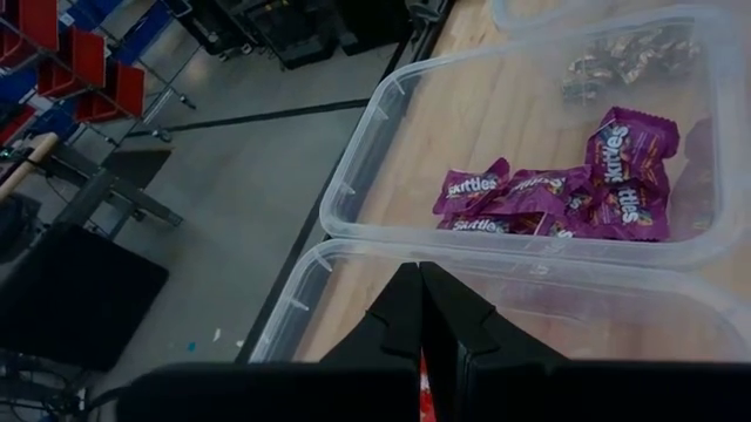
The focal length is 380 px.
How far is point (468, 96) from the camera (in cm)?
52.2
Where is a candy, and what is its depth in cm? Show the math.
Position in the image: (471, 189)
Edge pixels: (439, 197), (506, 181)
Size in pixels = √((506 − 439)² + (197 − 181)²) = 69 px
Actual size ≈ 7.2 cm
Distance = focal length × actual size ÷ size in pixels = 380 × 7.2 ÷ 69 = 39.7 cm
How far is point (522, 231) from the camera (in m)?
0.345
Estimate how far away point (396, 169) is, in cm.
51.1
